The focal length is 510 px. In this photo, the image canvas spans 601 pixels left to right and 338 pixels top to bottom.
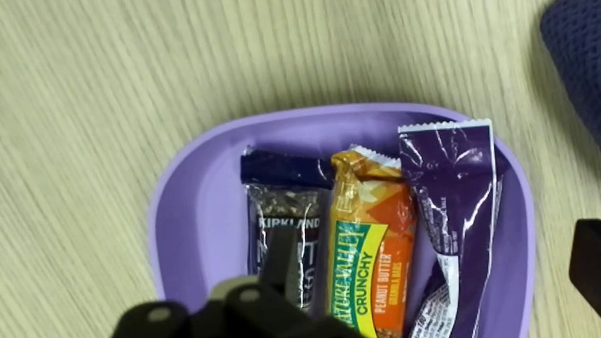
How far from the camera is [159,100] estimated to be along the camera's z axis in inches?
10.07

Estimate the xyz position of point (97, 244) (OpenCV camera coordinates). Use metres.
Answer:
(-0.109, 0.041, 0.285)

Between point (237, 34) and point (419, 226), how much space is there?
5.16 inches

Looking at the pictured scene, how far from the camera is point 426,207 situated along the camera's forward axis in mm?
226

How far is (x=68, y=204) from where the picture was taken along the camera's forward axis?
0.278 meters

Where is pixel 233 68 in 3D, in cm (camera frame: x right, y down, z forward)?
(-3.1, -4.8, 24.8)

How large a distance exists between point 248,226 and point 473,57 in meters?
0.142

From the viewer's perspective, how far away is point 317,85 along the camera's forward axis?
24.8 centimetres

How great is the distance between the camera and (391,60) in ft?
0.792

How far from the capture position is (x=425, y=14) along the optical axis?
23.3 cm

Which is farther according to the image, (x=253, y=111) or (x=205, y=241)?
(x=205, y=241)

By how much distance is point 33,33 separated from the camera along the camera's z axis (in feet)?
0.817

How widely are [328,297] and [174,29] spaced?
14.9 centimetres

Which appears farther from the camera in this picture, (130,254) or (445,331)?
(130,254)

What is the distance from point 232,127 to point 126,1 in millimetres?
78

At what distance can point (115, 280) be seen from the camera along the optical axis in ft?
0.959

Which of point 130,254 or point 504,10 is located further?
point 130,254

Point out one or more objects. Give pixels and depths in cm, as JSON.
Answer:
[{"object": "purple tray", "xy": [197, 218], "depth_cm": 27.3}, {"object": "wrapped bars", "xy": [369, 254], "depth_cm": 24.1}]
